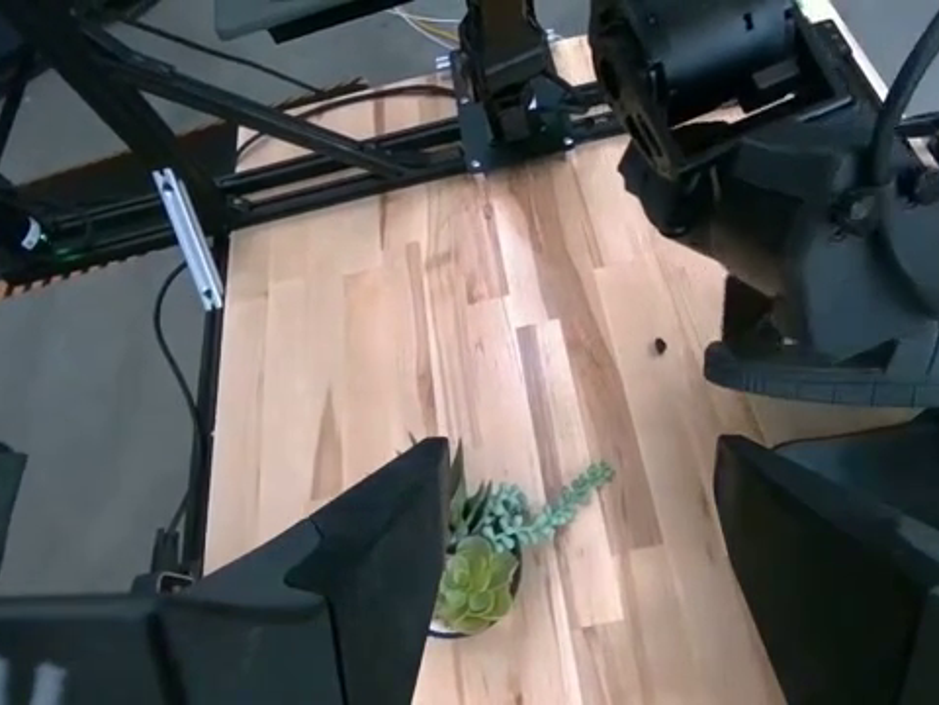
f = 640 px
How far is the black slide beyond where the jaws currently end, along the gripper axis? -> 295mm
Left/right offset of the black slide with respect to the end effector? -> right by 233mm
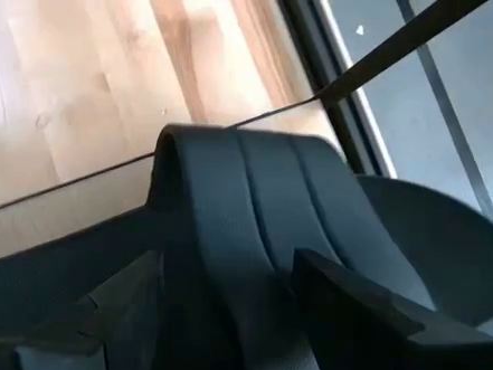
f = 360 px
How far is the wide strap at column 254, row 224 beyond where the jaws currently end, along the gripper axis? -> 13mm
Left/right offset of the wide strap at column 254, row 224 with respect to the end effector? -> right by 8mm
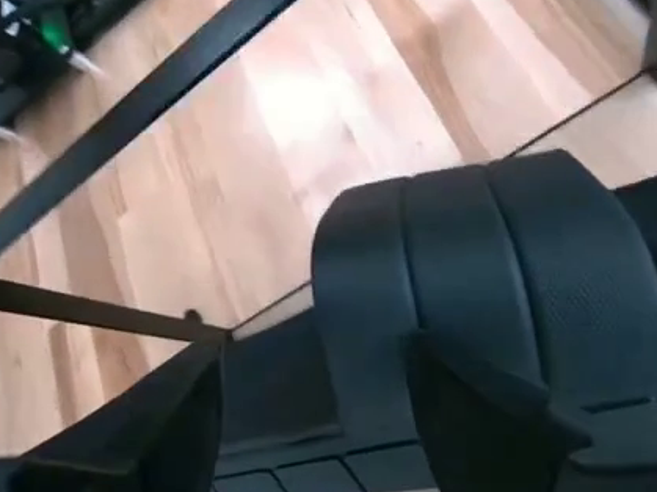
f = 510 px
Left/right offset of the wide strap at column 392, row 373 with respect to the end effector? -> right by 16mm
